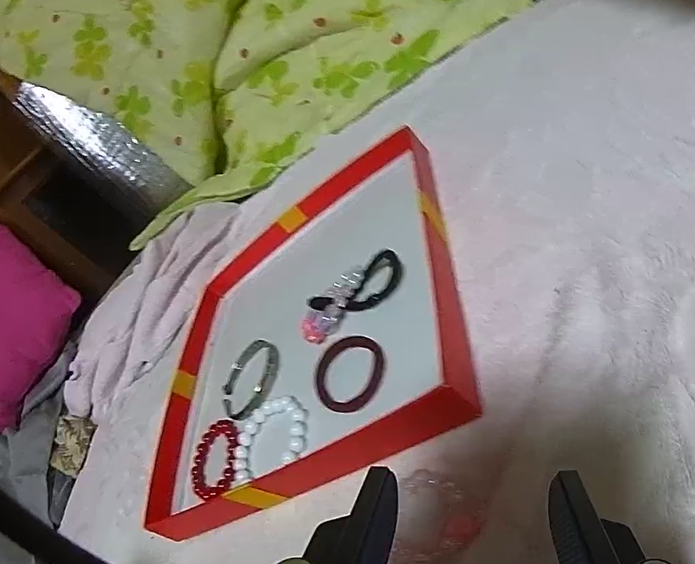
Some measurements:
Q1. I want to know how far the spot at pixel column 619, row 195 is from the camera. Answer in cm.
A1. 22.4

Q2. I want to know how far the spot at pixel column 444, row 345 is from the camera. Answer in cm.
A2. 20.6

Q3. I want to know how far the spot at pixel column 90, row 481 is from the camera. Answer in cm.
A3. 60.1

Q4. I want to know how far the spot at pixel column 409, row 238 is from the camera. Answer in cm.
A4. 32.0

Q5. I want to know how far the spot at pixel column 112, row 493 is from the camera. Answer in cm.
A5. 48.5

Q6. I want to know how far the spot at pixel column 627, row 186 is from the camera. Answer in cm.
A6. 22.4

